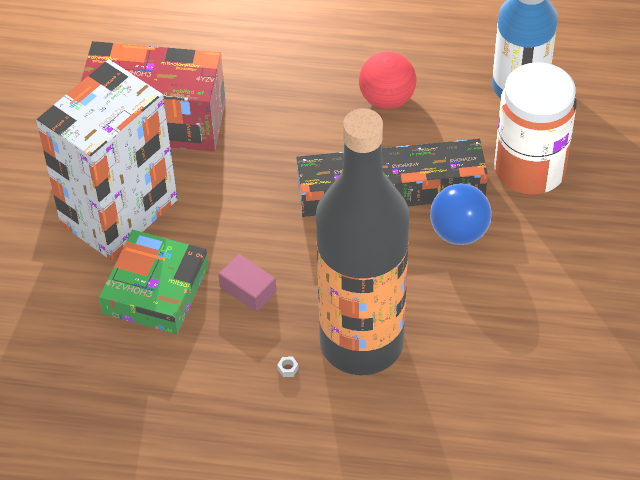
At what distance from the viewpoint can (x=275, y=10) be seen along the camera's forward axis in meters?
1.788

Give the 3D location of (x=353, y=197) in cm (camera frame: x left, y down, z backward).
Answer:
(-2.6, -3.3, -134.9)

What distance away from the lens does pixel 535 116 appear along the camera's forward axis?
1.545 metres

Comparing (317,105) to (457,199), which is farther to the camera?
(317,105)

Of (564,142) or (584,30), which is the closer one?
(564,142)

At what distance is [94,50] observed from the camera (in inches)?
65.27

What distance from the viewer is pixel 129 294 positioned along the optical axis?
5.066 ft

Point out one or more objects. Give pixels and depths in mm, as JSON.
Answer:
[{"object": "bottle", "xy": [362, 255], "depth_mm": 1376}, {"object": "box", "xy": [154, 281], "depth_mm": 1552}]

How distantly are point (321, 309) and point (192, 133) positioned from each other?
0.887 feet

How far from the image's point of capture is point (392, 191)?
1.368m

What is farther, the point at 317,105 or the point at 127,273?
the point at 317,105

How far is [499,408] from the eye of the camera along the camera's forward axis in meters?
1.501

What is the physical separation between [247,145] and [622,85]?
38.1 cm

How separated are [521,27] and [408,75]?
121 millimetres

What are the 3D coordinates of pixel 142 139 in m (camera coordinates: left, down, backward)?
(0.158, -0.090, -1.531)

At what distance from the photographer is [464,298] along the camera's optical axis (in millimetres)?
1570

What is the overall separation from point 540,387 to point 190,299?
1.068 ft

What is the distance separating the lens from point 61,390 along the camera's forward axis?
151.9 cm
